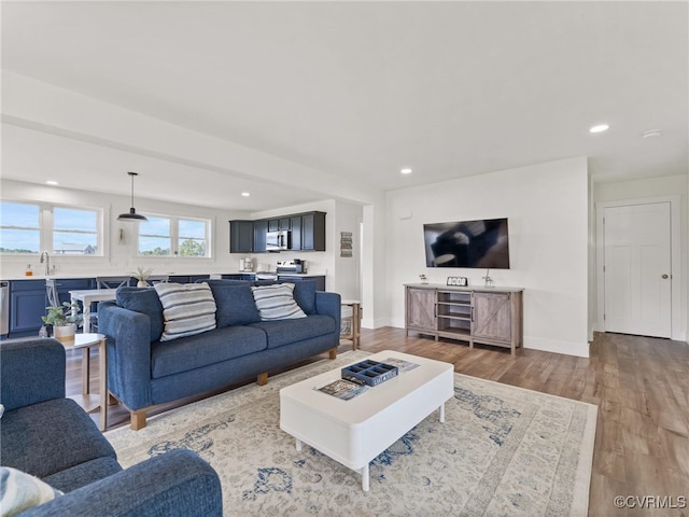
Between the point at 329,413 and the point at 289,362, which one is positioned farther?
the point at 289,362

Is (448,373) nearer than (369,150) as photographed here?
Yes

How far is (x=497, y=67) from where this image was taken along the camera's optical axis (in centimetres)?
207

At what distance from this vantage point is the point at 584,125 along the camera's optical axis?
9.60ft

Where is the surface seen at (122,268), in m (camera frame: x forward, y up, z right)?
(6.16, -0.19, -4.23)

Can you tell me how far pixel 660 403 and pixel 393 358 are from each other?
2119 millimetres

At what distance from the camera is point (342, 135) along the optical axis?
10.6 feet

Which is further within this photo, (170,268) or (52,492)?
(170,268)

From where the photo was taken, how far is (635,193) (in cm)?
481

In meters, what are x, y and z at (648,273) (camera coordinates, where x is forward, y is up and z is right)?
(4.70, -0.21, 4.42)

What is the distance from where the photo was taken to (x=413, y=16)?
1.66 metres

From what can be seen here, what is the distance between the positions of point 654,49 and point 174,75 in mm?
2970

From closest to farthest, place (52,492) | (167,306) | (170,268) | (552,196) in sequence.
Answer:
1. (52,492)
2. (167,306)
3. (552,196)
4. (170,268)

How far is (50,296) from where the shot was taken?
15.4ft

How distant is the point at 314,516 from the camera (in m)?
1.44

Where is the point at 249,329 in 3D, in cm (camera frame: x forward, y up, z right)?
(290, -63, -85)

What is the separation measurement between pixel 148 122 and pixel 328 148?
1.71 m

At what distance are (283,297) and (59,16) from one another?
8.53 ft

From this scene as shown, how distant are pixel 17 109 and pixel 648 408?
4975 mm

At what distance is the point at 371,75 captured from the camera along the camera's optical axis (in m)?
2.18

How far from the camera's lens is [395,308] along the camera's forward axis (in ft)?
18.4

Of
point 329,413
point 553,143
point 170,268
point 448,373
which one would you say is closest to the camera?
point 329,413

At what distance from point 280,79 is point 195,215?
5.87 metres
